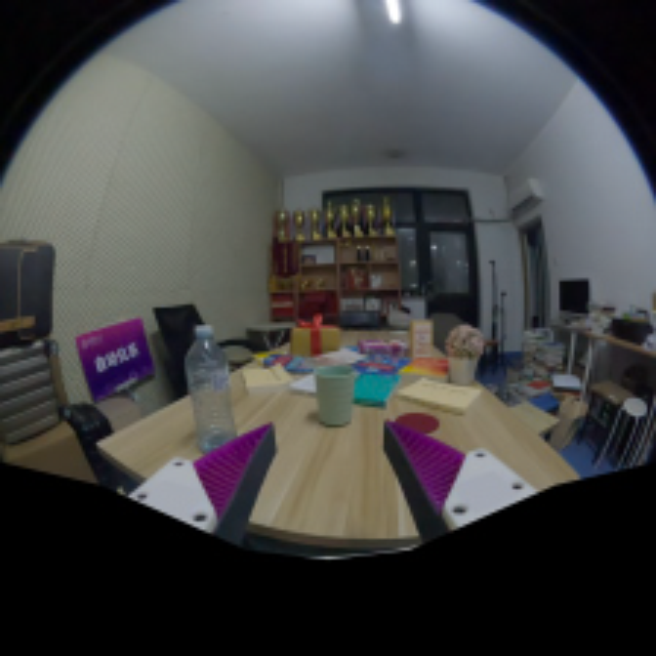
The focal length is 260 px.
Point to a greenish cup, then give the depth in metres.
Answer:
(335,390), 0.475 metres

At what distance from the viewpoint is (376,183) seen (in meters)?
3.570

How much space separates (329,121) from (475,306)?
336.2 centimetres

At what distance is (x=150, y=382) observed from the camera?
1.565 metres

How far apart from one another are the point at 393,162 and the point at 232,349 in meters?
3.564

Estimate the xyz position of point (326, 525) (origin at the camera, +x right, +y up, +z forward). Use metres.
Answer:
(-0.004, -0.229, 0.227)

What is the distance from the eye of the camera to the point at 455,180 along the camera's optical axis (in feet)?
10.815

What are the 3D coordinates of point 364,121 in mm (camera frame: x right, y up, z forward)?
(418, 2448, 2285)

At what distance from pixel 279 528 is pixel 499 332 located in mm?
4291

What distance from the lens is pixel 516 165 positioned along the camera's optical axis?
2419 mm

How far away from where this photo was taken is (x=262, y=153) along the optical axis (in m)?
2.960

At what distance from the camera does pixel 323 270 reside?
12.251 feet

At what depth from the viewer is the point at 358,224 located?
346.8 cm

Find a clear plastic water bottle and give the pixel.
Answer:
(209, 388)

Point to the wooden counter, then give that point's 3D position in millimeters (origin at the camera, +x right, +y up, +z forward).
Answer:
(329, 470), at (0, -217, 344)

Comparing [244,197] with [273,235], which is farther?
[273,235]

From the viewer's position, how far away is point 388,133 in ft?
8.212

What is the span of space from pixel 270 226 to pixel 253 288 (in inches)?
43.85

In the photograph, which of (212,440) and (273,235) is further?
(273,235)

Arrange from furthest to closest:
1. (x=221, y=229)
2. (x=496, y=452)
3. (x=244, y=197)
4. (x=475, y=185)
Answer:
(x=475, y=185) > (x=244, y=197) > (x=221, y=229) > (x=496, y=452)
